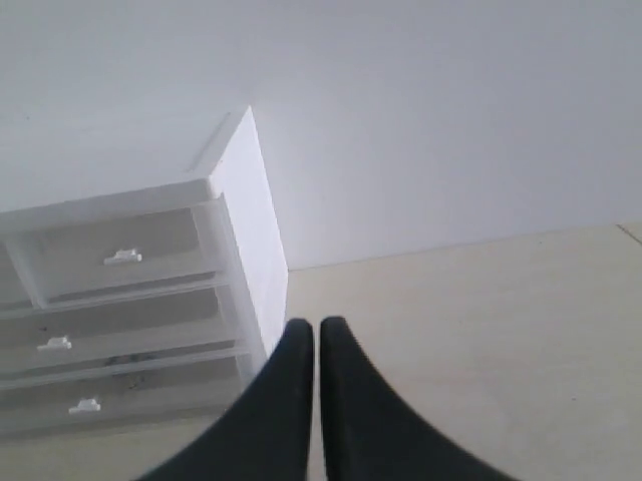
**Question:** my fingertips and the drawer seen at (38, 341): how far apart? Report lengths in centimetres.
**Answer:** 42.6

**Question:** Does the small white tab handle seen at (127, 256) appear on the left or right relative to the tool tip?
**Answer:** left

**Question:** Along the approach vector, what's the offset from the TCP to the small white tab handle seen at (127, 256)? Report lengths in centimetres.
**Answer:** 27.6

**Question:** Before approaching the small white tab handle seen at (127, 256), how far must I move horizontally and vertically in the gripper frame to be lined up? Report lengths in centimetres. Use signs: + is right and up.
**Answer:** (-15.5, -9.9)

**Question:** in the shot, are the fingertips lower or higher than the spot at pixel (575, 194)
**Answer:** lower

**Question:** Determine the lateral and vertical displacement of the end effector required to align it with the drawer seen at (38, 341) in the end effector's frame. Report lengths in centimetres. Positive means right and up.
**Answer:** (-25.1, -18.9)

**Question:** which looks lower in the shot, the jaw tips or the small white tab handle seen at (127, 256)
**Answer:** the jaw tips

